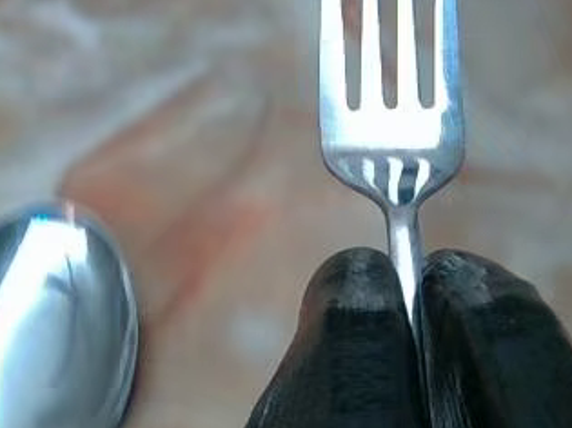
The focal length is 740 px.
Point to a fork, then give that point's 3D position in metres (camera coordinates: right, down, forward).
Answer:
[393,144], at (0.019, -0.012, 0.132)

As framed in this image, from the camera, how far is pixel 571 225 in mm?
166

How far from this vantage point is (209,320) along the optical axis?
0.150m

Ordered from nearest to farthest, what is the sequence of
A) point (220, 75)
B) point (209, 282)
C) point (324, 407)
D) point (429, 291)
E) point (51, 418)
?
point (324, 407) < point (429, 291) < point (51, 418) < point (209, 282) < point (220, 75)

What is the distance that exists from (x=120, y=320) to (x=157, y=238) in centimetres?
3.4

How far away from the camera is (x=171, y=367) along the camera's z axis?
142 millimetres

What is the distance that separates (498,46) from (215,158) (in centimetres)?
9.3

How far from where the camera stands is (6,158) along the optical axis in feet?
0.619

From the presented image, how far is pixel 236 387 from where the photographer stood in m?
0.138

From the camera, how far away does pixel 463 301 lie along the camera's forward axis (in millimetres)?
76

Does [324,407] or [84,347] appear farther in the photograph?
[84,347]

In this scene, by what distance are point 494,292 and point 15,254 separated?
0.095 meters

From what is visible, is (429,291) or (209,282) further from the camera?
(209,282)

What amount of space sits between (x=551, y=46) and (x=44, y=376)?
6.72 inches

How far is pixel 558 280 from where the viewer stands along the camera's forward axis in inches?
6.08

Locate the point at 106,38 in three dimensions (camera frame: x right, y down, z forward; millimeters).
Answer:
(-54, -52, 225)

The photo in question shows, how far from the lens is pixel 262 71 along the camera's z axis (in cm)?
21.2

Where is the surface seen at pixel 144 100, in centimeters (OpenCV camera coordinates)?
(-3.9, -3.1, 20.4)
